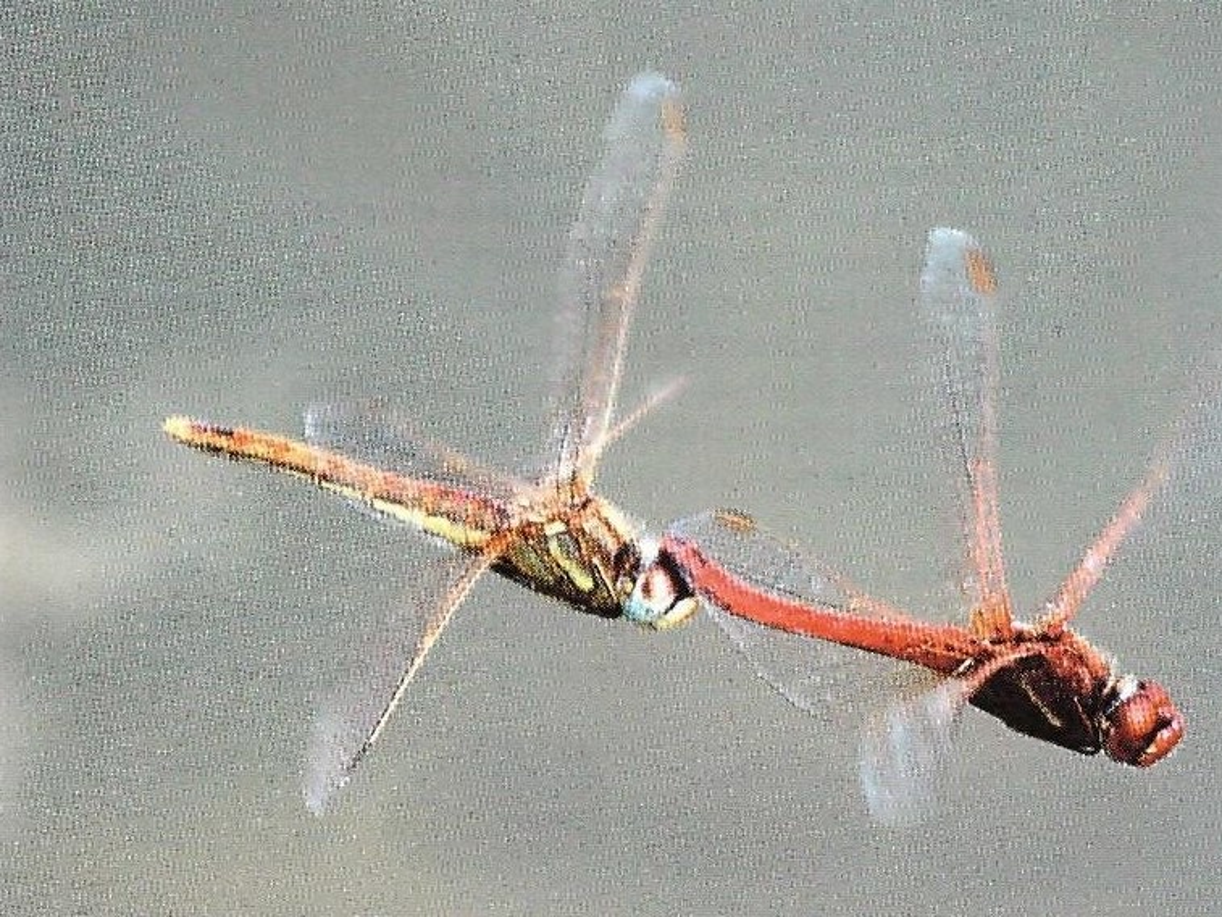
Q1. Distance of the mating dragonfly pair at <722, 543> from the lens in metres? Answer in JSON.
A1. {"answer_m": 0.171}

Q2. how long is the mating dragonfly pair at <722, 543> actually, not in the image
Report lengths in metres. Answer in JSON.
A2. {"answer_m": 0.071}

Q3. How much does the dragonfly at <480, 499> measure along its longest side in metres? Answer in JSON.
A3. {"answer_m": 0.056}

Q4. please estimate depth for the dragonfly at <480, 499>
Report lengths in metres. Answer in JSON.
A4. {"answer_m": 0.176}

